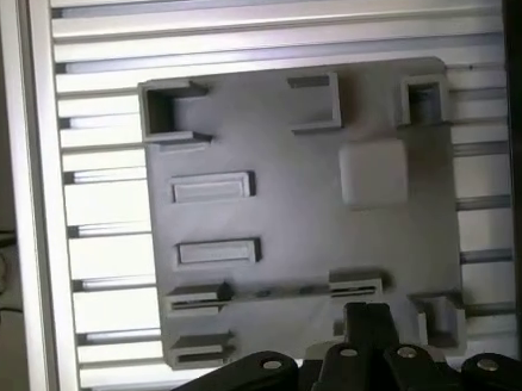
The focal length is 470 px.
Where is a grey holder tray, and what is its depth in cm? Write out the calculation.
Location: (302, 182)
Opposite edges: (153, 228), (454, 205)
Span in pixels = √((454 − 153)² + (228 − 205)²) = 302 px
Physical span ≈ 21.5 cm
Distance from the camera = focal length × physical span / span in pixels = 470 × 21.5 / 302 = 33.5 cm
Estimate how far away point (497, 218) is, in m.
0.34
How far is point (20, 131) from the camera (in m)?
0.34
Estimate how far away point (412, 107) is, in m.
0.32
